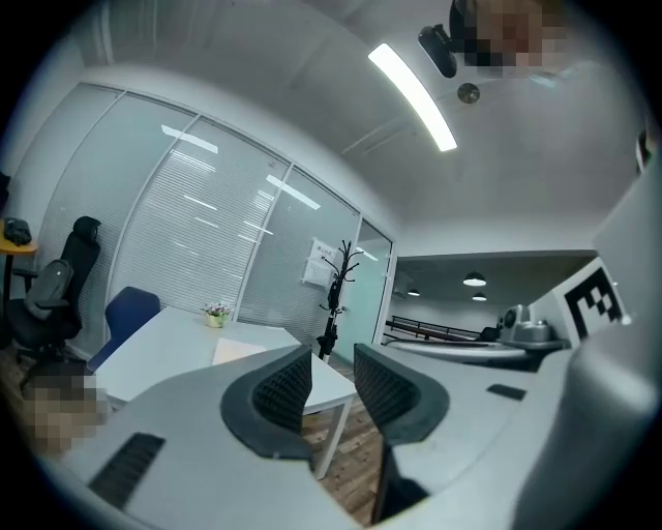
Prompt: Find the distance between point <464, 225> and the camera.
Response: 181.5 cm, roughly.

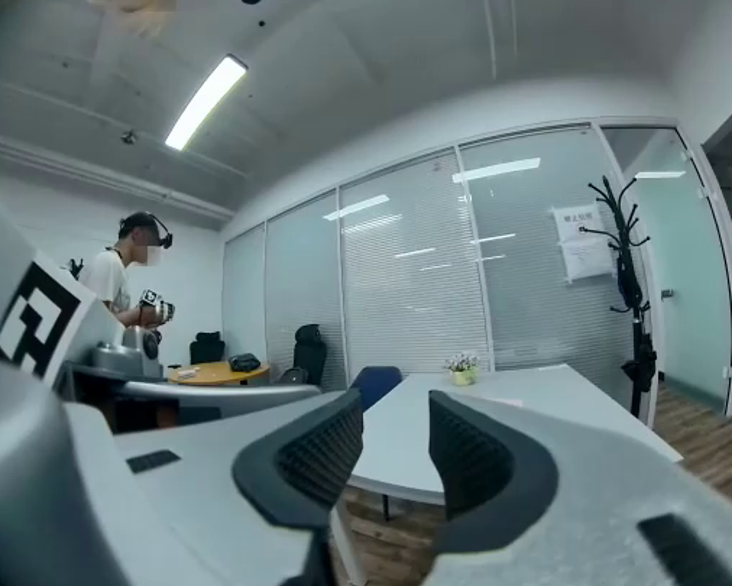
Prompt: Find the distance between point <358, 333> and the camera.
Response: 167.2 cm, roughly.

